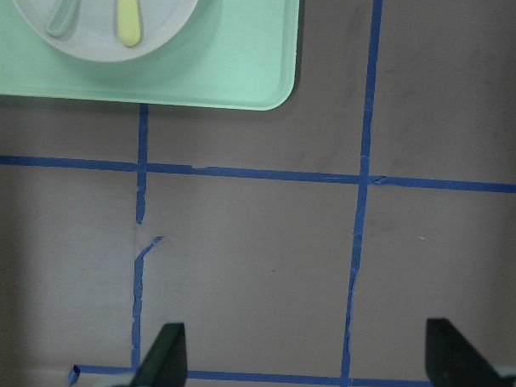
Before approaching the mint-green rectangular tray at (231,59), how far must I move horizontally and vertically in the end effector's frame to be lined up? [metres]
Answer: 0.059 metres to the left and 0.165 metres up.
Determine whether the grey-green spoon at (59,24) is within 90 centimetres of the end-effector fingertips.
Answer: Yes.
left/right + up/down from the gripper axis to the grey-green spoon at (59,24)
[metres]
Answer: 0.236 metres to the left and 0.200 metres up.
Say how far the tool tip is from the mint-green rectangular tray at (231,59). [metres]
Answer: 0.323 metres.
